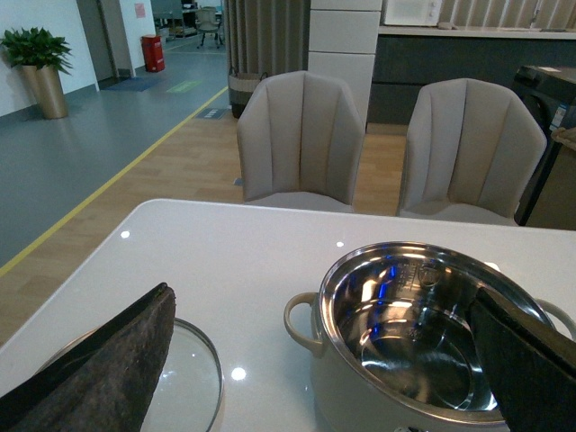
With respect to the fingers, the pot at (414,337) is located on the right.
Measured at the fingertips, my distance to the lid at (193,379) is 42 cm.
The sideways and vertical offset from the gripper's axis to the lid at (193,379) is 13 cm to the left and 34 cm down.
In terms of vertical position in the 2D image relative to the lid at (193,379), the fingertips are further up.
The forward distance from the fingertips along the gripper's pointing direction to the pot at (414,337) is 25 cm.
